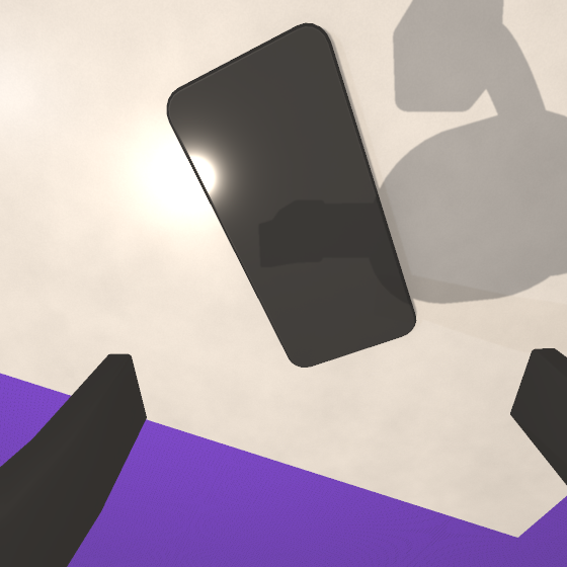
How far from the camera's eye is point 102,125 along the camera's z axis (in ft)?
0.51

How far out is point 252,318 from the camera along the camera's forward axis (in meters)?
0.20

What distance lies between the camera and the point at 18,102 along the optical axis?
153 millimetres

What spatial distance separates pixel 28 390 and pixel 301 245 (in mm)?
1443

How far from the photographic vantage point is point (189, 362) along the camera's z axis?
208 mm

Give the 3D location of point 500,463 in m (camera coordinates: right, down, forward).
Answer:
(0.152, 0.125, 0.236)

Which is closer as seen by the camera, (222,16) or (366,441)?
(222,16)

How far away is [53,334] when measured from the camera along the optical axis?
0.20 m

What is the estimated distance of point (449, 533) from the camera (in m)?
1.48

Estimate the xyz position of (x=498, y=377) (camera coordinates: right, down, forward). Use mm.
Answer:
(132, 57, 207)

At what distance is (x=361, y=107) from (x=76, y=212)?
5.82 inches

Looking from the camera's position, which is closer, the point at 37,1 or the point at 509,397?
the point at 37,1

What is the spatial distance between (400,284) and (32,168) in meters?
0.19

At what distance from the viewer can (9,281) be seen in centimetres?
18.9

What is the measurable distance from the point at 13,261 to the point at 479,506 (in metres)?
0.35

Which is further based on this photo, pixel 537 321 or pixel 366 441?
pixel 366 441

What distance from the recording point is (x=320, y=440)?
0.23 m
